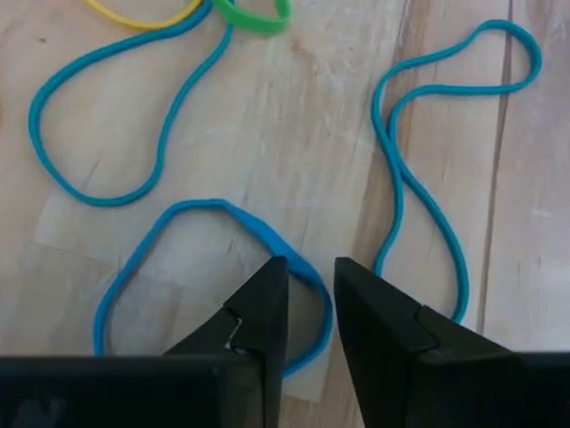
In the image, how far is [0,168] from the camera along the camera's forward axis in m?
0.104

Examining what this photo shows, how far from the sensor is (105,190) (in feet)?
0.355

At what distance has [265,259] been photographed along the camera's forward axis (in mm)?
112

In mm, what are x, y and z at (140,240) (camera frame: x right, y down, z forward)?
(-40, 7, 106)

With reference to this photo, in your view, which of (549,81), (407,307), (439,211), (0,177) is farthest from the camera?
(549,81)

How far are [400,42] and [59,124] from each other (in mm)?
118

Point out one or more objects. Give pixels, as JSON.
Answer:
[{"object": "blue band", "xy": [246, 220]}]

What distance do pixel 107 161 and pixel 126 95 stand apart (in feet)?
0.071

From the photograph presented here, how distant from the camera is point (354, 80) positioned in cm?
13.3

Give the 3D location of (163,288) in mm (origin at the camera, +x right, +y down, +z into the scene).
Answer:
(-33, 20, 104)

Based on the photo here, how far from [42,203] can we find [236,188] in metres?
0.053

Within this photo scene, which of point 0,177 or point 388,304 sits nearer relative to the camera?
point 388,304

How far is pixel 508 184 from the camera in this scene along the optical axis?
5.28 inches

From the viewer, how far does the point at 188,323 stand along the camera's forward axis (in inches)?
4.06

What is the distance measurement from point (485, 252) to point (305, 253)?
0.197ft

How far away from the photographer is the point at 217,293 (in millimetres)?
106

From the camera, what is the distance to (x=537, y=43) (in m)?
0.153

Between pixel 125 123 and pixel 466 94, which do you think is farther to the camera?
pixel 466 94
